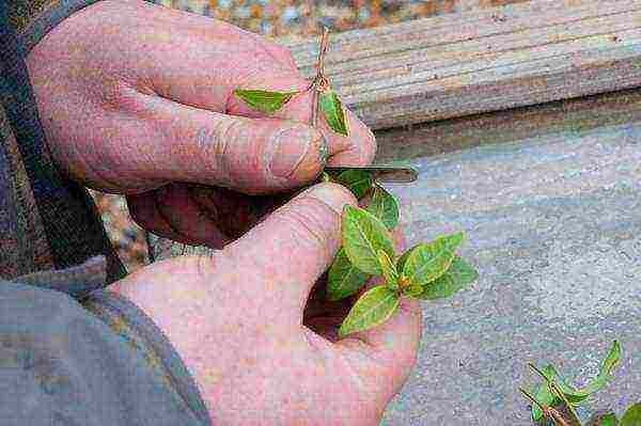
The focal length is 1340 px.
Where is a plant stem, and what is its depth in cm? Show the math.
Pixel: (319, 77)
Endpoints: (313, 126), (326, 27)
Span in the image = √((326 − 313)² + (126 − 27)²) = 100 px
Real span ≈ 3.6 cm
Depth = focal length × real span / span in the image = 1340 × 3.6 / 100 = 48.2 cm
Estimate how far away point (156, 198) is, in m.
0.567
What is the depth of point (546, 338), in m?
0.606
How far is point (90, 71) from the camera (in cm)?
51.4
